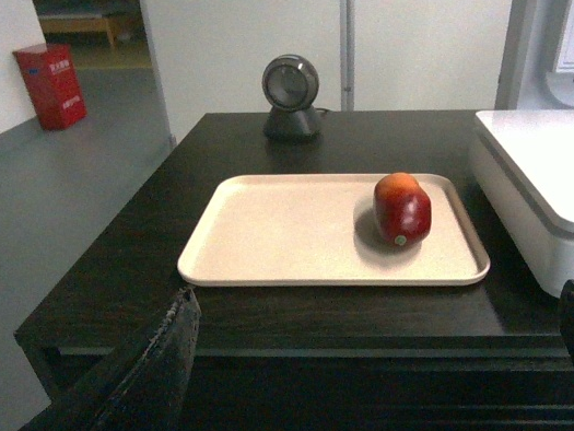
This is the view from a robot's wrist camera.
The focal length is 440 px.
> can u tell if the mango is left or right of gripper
Right.
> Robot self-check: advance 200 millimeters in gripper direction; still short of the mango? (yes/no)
Yes.
